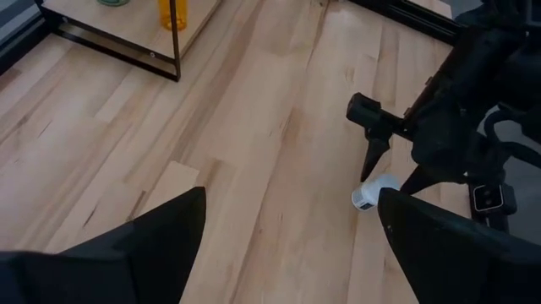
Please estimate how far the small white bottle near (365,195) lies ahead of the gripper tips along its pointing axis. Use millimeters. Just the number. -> 236
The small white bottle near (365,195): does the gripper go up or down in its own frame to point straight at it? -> down
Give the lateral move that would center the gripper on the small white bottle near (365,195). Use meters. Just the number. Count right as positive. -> 0.117
